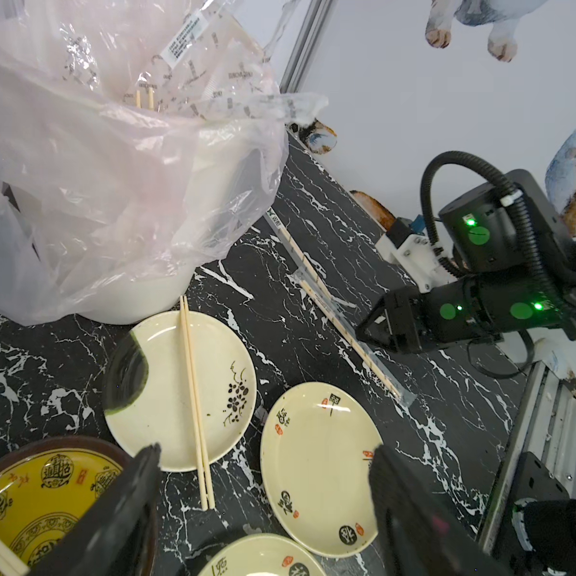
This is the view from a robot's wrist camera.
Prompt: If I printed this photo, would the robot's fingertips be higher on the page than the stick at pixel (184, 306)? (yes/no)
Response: No

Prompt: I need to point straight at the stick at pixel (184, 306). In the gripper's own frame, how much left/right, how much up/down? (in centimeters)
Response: Left: 9.4 cm; down: 9.8 cm

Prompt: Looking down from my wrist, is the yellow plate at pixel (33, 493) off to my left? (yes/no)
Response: Yes

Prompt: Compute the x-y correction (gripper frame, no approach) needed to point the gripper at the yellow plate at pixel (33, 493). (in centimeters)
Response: Left: 18.1 cm; down: 16.1 cm

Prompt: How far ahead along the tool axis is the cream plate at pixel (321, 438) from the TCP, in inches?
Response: 7.2 in

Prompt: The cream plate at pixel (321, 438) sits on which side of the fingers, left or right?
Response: Right

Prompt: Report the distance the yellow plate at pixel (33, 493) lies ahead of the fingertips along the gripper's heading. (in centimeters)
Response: 9.1 cm

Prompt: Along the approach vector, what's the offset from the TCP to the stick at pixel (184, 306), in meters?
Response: 0.246 m

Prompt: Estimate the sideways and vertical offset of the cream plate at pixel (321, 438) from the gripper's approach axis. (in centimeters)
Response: Right: 5.9 cm; down: 21.8 cm

